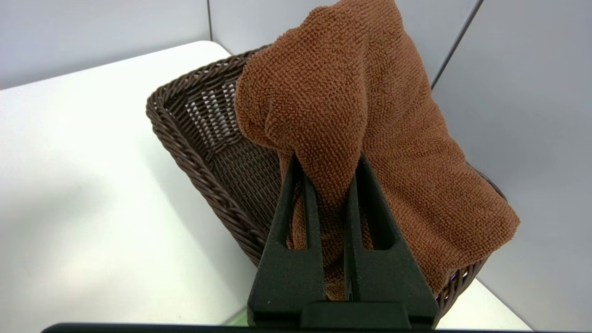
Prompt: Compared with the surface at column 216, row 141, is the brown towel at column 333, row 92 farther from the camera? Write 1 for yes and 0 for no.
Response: 0

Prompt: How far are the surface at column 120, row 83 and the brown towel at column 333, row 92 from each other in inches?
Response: 17.4

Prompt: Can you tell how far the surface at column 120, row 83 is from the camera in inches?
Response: 16.9

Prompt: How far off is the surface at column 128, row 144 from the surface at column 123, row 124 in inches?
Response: 1.5

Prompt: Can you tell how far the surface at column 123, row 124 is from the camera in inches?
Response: 15.1

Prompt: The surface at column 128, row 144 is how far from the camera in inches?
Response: 14.4

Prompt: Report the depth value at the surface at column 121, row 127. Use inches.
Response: 15.0

